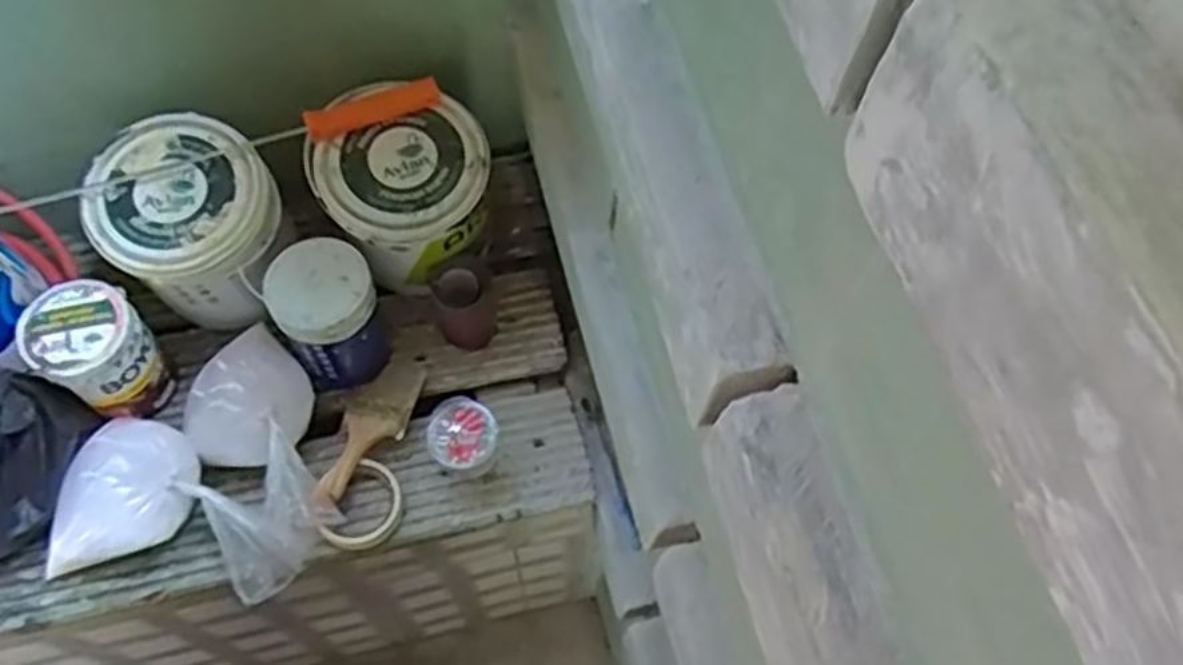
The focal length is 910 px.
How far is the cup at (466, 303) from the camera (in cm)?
105.7
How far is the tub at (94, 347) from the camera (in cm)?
97.6
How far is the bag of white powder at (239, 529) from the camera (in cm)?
94.9
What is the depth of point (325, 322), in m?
0.956
